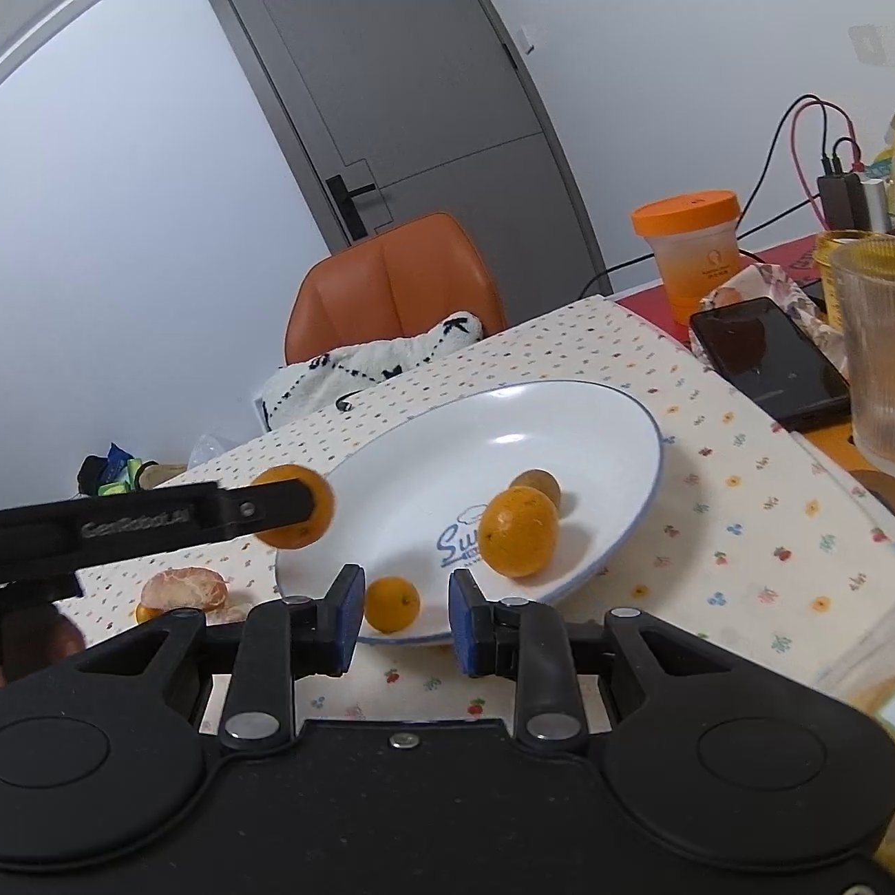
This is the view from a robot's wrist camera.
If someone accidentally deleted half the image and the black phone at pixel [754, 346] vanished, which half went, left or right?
Right.
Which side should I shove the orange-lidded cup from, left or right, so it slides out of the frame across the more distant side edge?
Right.
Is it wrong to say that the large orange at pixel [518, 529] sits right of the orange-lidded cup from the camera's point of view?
Yes.
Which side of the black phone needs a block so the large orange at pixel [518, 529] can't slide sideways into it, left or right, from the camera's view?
Left.
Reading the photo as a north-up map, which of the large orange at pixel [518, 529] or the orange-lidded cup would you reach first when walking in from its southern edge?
The large orange.
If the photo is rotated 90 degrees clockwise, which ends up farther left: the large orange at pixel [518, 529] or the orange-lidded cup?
The large orange.
